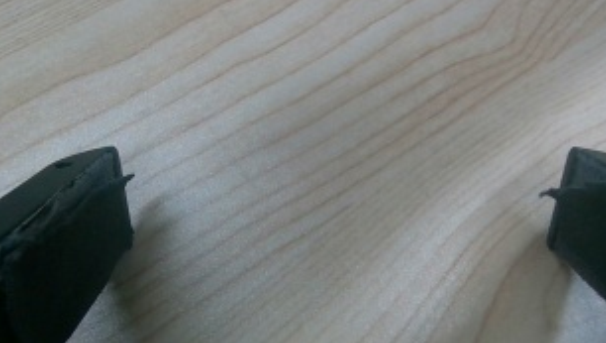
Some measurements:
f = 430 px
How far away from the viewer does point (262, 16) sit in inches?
Around 4.9in

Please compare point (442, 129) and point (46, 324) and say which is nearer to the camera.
Point (46, 324)

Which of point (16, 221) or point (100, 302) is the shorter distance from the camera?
Point (16, 221)

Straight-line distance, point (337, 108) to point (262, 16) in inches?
Around 1.4in

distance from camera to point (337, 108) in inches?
Around 4.5in

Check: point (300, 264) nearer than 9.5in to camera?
Yes

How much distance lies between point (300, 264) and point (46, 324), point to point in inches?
Around 2.0in

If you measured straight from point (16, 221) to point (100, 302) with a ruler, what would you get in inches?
Around 1.6in

